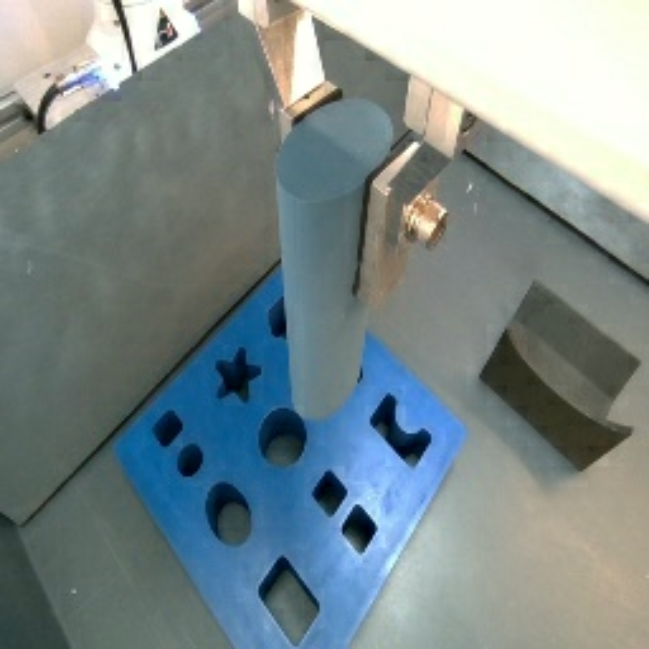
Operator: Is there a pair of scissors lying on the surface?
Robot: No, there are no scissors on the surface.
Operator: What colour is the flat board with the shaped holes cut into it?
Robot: The board with the shaped holes is blue.
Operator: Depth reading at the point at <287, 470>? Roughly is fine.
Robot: Its depth is about 14 inches.
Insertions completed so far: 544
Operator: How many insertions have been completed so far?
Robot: So far, 544 insertions have been completed.
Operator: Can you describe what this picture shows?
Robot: A gripper holds a tall grey-blue rounded column above a board with variously shaped cutouts, while a dark block with a curved recess lies on the grey surface to the right.
